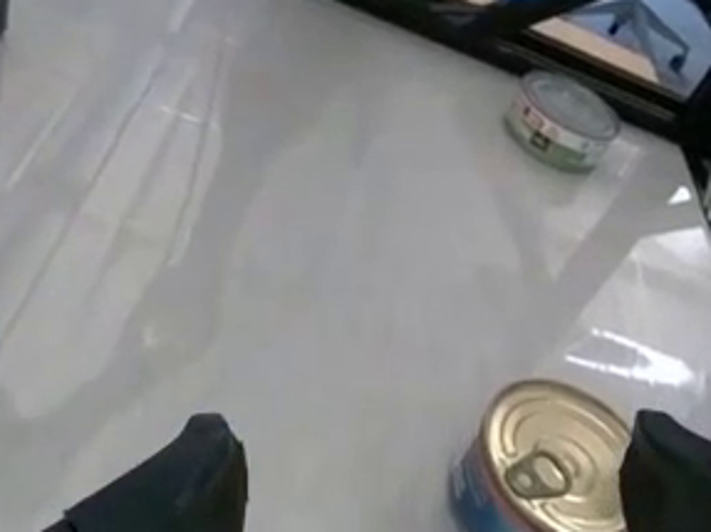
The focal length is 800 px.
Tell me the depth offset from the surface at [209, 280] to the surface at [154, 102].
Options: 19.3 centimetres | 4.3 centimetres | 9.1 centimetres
9.1 centimetres

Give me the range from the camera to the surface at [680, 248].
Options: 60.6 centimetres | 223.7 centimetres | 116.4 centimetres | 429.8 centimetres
60.6 centimetres

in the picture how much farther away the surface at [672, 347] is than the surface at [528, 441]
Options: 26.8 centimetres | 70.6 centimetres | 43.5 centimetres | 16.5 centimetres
16.5 centimetres

